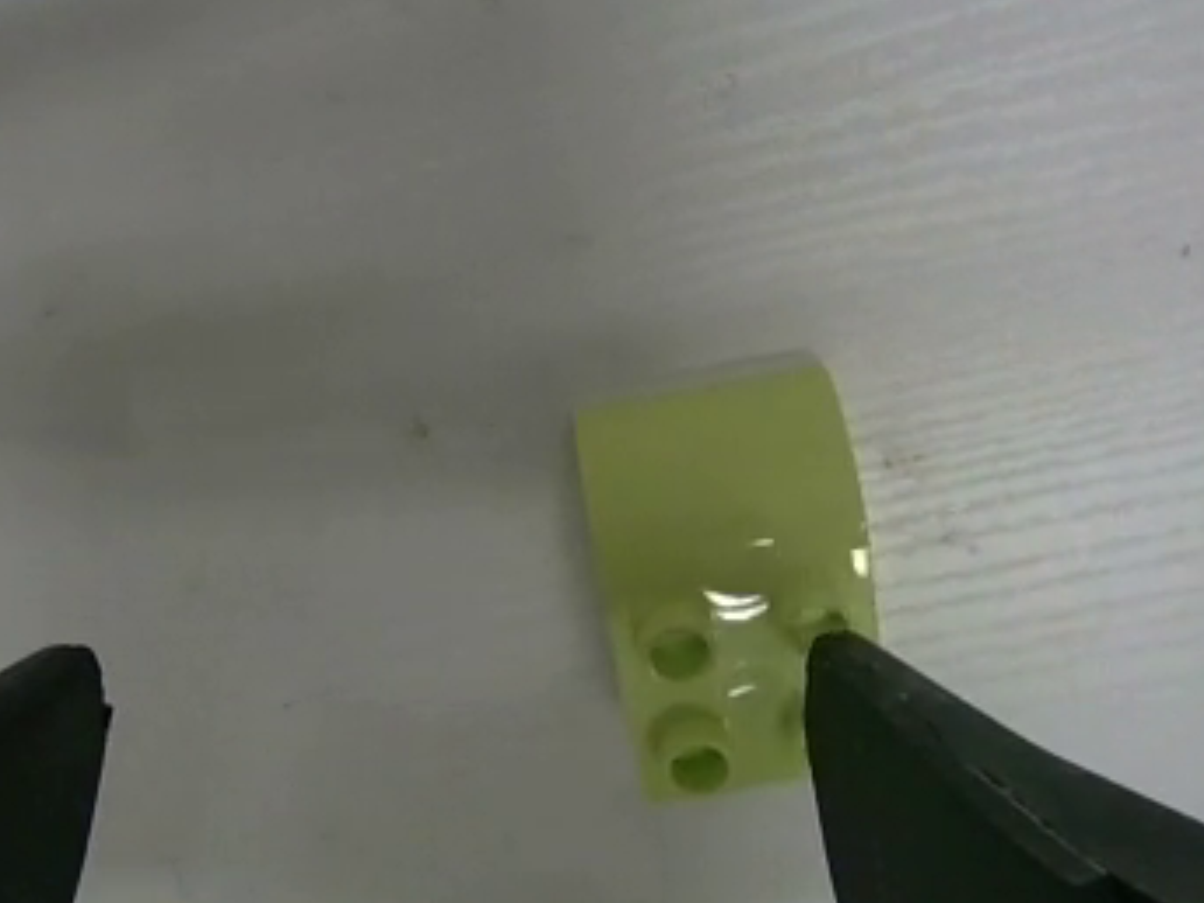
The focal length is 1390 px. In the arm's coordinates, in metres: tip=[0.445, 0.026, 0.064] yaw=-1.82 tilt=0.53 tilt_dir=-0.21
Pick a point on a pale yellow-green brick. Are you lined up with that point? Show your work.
Pale yellow-green brick: at (726, 579)
Spot straight below the gripper: (466, 550)
Error right in the image ≈ 0.032 m
Error up in the image ≈ 0.002 m
Image right, in the arm's axes = (cos(yaw), sin(yaw)) = (cos(-1.82), sin(-1.82)) = (-0.247, -0.969)
Image up, in the arm's axes = (-sin(yaw), cos(yaw)) = (0.969, -0.247)
Move = error right × image right + error up × image up = 0.032 × (-0.247, -0.969) + 0.002 × (0.969, -0.247) = (-0.006, -0.032) m
Target = tip + move = (0.445, 0.026) + (-0.006, -0.032) = (0.439, -0.006) m
Length of the move = √((-0.006)² + (-0.032)²) = 0.033 m
Lined up (within 0.02 m)? 0.033 ≥ 0.02, so no
